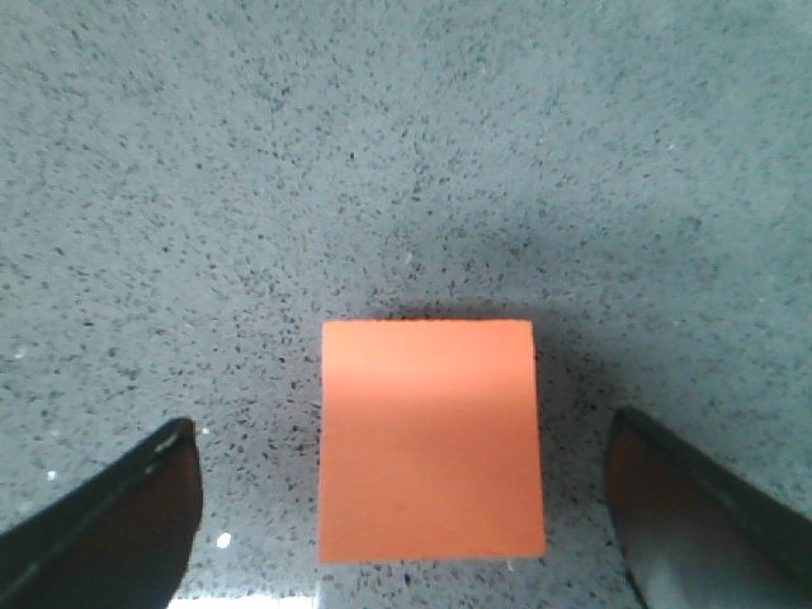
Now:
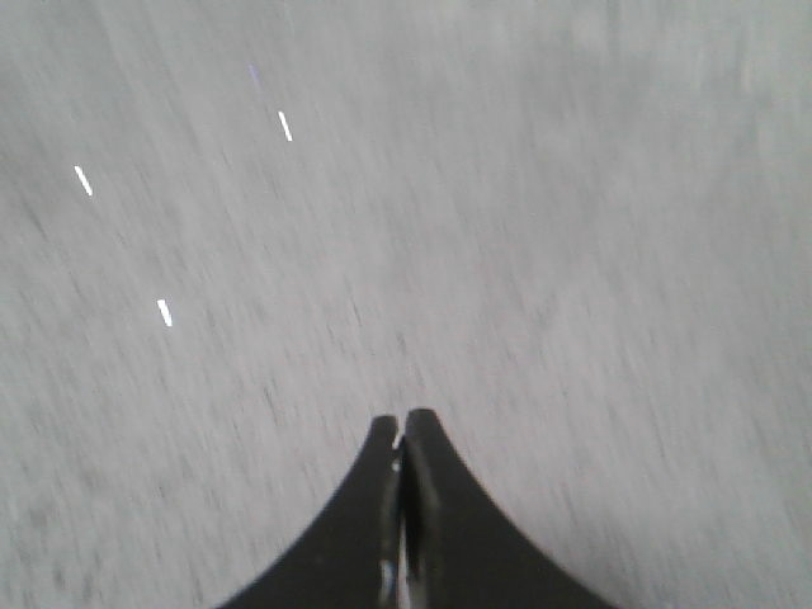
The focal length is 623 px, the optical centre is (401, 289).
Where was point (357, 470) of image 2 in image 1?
on the gripper
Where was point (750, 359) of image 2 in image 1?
out of view
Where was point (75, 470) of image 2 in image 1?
out of view
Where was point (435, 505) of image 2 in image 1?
on the gripper
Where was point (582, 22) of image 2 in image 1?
out of view
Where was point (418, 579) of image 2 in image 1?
on the gripper
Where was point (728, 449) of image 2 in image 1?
out of view
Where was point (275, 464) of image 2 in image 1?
out of view
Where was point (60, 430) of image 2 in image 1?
out of view
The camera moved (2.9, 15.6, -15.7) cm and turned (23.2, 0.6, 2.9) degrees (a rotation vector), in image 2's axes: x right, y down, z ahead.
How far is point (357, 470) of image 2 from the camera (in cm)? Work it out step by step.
Match in image 1: it moves with the camera, so can't triangulate
Depth ≈ 9.2 cm
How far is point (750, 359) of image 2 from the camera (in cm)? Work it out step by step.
Match in image 1: out of view, so can't triangulate
Depth ≈ 31.8 cm
